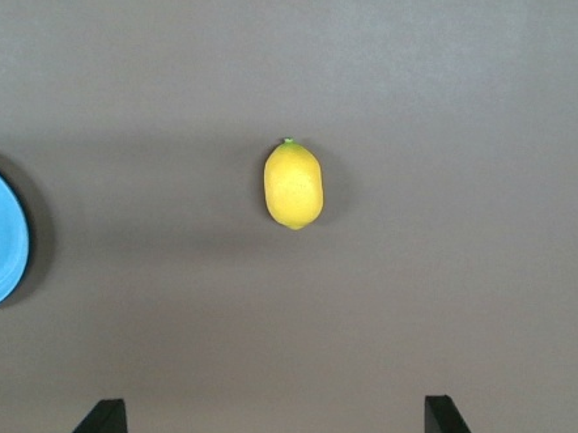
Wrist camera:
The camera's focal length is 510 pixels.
[INFO] the surface at (314, 192) depth: 50cm
[INFO] range to the lemon located at (293, 186): 50cm
[INFO] straight-line distance the lemon located at (293, 186) to the surface at (145, 3): 24cm
[INFO] depth at the surface at (96, 135): 55cm
[INFO] depth reading for the surface at (18, 127): 55cm
